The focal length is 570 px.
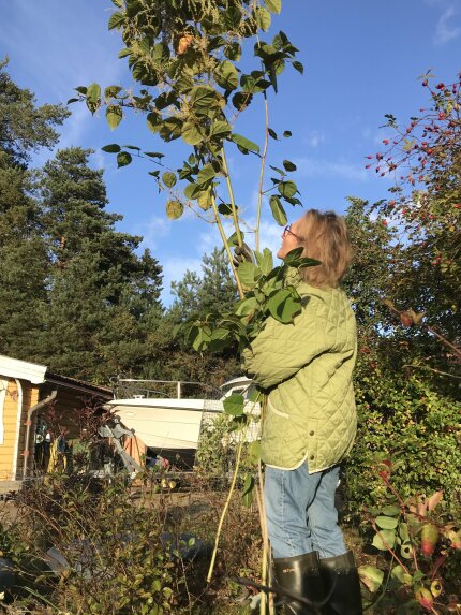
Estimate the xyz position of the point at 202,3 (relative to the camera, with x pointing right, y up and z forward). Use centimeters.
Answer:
(-11, 114, 214)

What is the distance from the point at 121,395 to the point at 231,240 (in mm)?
18647

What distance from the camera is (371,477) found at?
4.29 metres

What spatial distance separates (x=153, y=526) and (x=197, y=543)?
717 millimetres

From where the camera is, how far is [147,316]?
2401 centimetres

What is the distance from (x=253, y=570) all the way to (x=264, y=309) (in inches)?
65.9

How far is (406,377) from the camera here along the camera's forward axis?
4.41m

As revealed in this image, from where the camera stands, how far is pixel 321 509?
2.14m

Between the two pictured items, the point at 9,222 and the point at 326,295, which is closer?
the point at 326,295

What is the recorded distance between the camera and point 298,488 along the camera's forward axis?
6.52 feet

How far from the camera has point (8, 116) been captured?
89.4ft

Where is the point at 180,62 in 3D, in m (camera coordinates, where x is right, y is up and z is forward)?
(-0.18, 0.89, 2.09)

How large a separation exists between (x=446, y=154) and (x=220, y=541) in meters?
3.46

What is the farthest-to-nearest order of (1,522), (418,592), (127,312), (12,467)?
1. (127,312)
2. (12,467)
3. (1,522)
4. (418,592)

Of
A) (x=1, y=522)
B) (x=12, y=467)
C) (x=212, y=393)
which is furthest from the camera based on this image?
(x=212, y=393)

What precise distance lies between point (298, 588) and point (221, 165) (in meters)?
1.56

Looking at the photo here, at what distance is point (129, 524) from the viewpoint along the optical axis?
8.19ft

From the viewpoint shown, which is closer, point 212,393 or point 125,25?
point 125,25

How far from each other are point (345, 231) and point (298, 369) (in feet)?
2.13

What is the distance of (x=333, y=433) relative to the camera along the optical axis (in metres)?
2.02

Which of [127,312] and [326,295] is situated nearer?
[326,295]

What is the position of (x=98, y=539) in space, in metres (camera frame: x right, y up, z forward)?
(-0.56, -0.98, 2.38)

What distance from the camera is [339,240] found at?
7.40 feet
